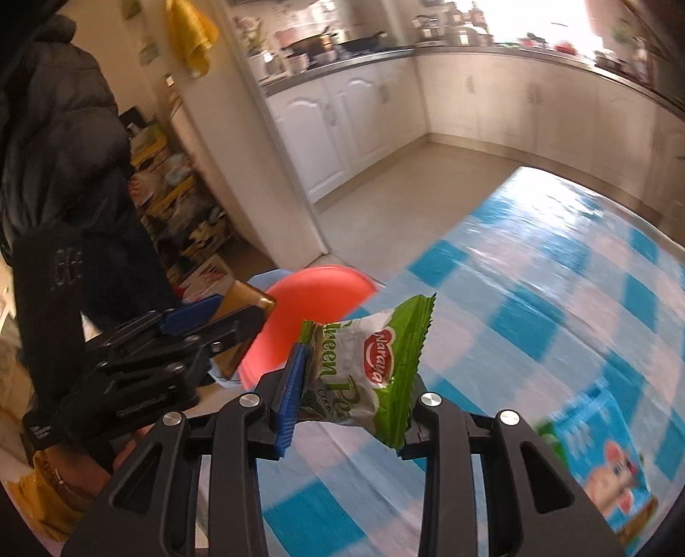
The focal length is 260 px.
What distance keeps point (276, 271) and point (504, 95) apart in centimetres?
164.3

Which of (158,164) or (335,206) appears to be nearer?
(158,164)

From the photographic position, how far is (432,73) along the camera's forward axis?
1283 millimetres

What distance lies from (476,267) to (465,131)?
1.77m

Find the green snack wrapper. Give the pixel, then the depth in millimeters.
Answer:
[377, 368], 83 millimeters

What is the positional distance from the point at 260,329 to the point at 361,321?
7.8cm

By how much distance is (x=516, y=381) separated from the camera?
15.0 cm

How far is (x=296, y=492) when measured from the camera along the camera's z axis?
139 mm

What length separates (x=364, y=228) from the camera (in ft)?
4.13

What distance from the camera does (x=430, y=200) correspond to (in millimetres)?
1275

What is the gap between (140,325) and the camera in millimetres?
147

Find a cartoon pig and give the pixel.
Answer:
(607, 454)

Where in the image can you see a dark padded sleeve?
(56, 128)

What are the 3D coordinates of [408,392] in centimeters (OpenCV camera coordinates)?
(2.0, 3.4, 7.6)

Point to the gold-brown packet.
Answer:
(246, 300)

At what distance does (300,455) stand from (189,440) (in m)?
0.12

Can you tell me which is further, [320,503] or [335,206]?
[335,206]

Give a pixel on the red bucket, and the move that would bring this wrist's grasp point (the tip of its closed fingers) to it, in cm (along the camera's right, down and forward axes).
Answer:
(317, 295), offset (-4.5, -1.9, 28.8)

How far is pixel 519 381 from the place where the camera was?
0.15m

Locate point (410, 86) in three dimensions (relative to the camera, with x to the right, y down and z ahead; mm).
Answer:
(448, -1338, 1378)

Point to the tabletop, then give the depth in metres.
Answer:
[556, 300], 0.177 metres

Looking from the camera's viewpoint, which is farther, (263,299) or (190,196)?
(190,196)

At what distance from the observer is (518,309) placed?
0.19 m
